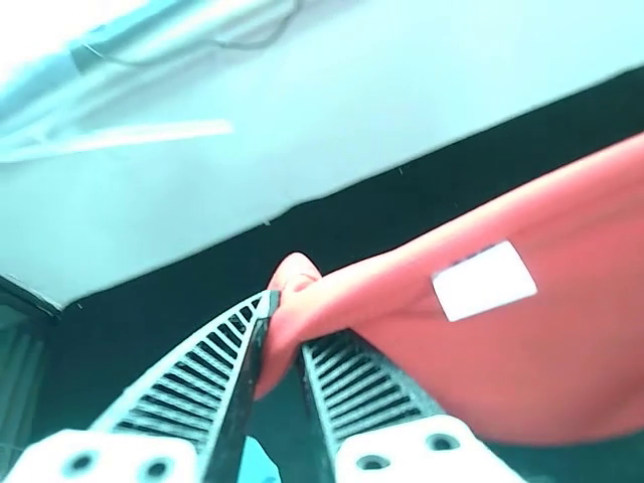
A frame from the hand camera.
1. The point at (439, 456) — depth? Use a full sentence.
Relative to the camera, the point at (439, 456) sits at a depth of 7.4 centimeters.
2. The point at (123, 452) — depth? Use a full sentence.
Relative to the camera, the point at (123, 452) sits at a depth of 7.3 centimeters.
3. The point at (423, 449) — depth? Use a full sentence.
Relative to the camera, the point at (423, 449) sits at a depth of 7.6 centimeters.
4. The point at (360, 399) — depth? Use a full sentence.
Relative to the camera, the point at (360, 399) sits at a depth of 9.3 centimeters.
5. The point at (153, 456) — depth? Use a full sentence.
Relative to the camera, the point at (153, 456) sits at a depth of 7.3 centimeters.
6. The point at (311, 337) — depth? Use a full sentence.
Relative to the camera, the point at (311, 337) sits at a depth of 11.7 centimeters.
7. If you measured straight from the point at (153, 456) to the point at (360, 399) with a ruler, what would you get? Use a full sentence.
Taking depth into account, the point at (153, 456) and the point at (360, 399) are 4.0 centimeters apart.
